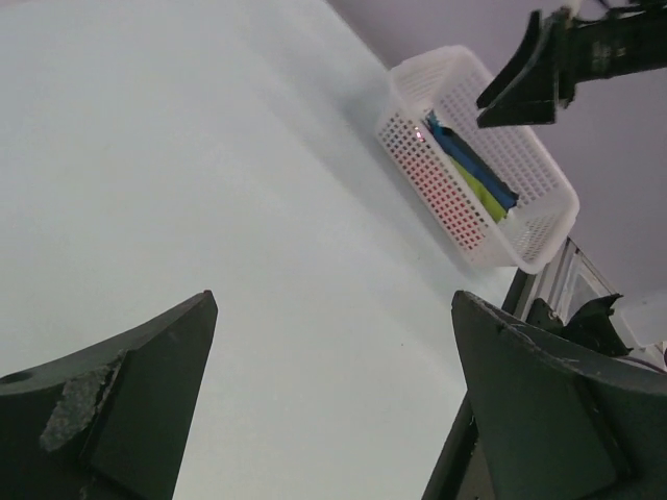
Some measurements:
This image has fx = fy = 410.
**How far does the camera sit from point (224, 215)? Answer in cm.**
46.6cm

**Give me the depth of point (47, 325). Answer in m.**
0.344m

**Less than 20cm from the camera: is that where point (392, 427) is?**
no

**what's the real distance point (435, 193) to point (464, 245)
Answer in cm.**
9.1cm

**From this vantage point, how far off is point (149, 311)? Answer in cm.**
38.8cm

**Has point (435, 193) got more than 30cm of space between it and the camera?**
yes

